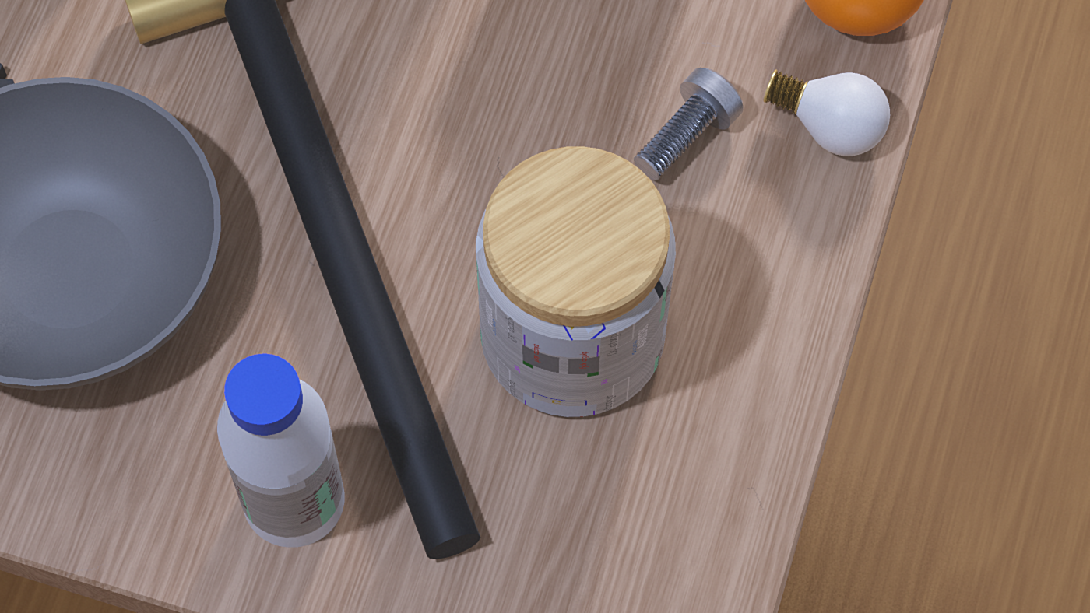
Measure how far the surface at column 0, row 310 and the bottle at column 280, row 452 are from each other. In cm, please. Just the number. -> 20.6
Does the bottle at column 280, row 452 appear closer to the camera than the bolt at column 690, row 120 in this picture? -> Yes
For this image, determine the depth of the bulb at column 835, row 110. In cm, please. Just the number. -> 114.4
Tell me the distance between the camera and the jar at column 574, row 281. In cm, please. Just the number. -> 102.1
Measure the straight-line distance from the surface at column 603, row 313 to the bulb at column 835, row 110. In cm, please. Just the number. -> 19.2
